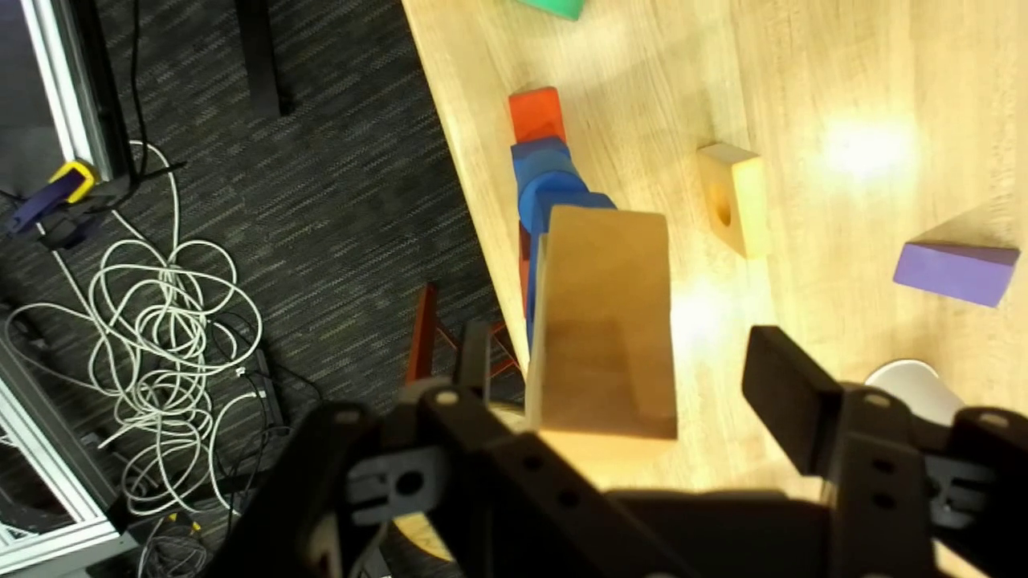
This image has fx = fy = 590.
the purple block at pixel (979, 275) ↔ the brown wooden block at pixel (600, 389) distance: 48.6 cm
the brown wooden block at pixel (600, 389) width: 4.0 cm
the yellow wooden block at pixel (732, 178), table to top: 7.9 cm
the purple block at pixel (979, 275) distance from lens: 48.8 cm
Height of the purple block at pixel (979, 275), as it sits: 4.7 cm
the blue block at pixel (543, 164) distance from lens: 33.1 cm
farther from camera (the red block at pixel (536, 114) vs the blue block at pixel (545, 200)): the red block
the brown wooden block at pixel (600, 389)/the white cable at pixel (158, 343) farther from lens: the white cable
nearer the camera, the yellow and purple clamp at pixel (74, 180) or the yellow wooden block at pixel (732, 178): the yellow wooden block
